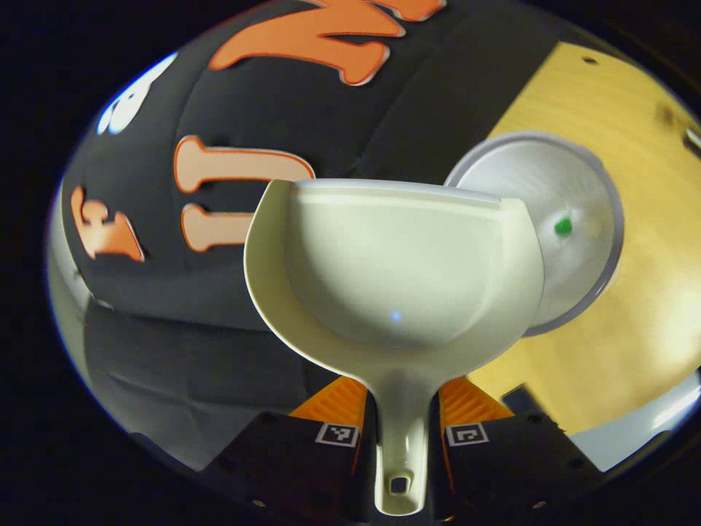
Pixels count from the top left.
In the real scene, pixel (525,420) and pixel (349,286) are separated by 14 cm, point to point.
Relative to the camera, pixel (349,286) sits at a depth of 16 cm.
The picture puts pixel (413,396) at a depth of 10 cm.
The Euclidean distance from pixel (413,396) to pixel (217,160) measures 40 cm.
The range from the camera to pixel (502,107) is 26 cm.
